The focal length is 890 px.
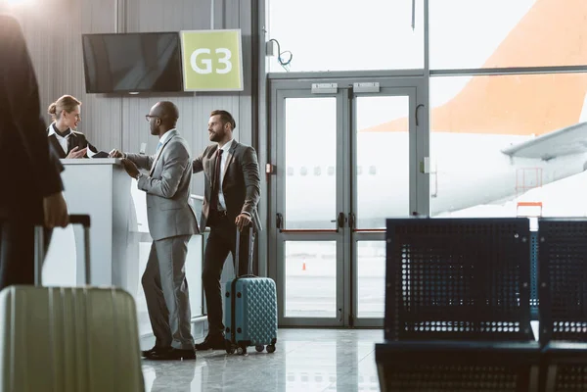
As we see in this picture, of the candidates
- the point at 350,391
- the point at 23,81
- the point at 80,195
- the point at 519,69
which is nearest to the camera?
the point at 23,81

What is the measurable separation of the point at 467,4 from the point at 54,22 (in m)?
4.39

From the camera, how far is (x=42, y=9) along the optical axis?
964 centimetres

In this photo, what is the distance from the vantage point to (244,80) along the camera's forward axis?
30.3ft

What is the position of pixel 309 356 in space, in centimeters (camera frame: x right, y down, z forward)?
(11, 112, 625)

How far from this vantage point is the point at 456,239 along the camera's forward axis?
3186 mm

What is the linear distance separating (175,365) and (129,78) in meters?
4.32

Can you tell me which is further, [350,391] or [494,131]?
[494,131]

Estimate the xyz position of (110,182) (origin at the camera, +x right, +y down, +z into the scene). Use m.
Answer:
(-1.15, -0.08, 5.57)

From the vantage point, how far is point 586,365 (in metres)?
2.75

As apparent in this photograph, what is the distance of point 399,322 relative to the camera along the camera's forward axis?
3.15m

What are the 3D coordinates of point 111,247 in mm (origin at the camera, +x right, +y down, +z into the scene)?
(-1133, 319, 5531)

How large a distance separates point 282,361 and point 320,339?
1.83 metres

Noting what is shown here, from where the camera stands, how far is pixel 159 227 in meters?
5.79

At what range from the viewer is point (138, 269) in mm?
6141

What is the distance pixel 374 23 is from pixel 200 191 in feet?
8.35

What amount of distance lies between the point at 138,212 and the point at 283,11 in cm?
408

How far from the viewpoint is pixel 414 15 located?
9188 millimetres

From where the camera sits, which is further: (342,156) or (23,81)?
(342,156)

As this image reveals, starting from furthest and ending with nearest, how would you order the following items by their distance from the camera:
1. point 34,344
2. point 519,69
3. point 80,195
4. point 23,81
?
point 519,69 → point 80,195 → point 23,81 → point 34,344

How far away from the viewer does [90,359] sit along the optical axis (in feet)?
6.69

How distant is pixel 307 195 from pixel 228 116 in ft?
8.68

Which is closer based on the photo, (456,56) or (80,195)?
(80,195)
